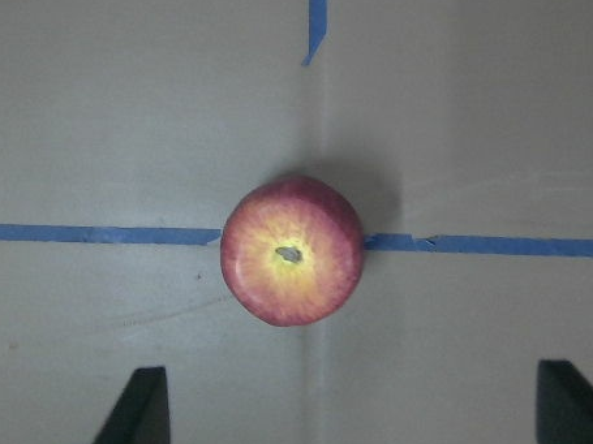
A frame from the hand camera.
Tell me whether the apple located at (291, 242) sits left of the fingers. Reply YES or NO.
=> YES
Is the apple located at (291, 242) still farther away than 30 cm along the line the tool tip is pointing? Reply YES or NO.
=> NO
